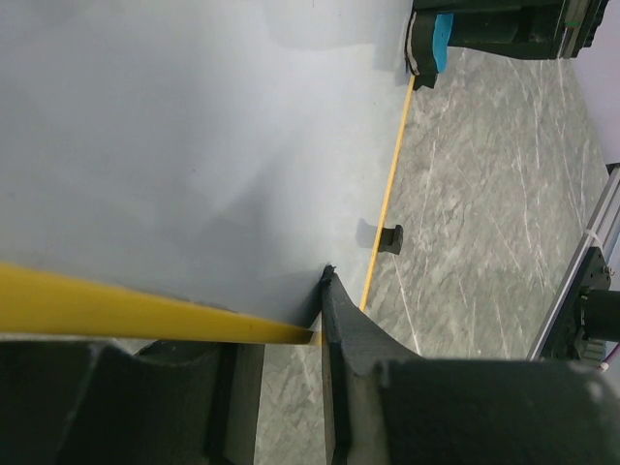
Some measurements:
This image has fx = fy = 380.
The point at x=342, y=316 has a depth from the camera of 3.8 in.
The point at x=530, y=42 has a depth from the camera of 9.0 in.
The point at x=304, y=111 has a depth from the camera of 4.8 in.
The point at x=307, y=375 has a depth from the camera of 10.0 in.
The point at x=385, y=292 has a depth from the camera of 11.7 in.
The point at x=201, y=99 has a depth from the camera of 3.1 in.
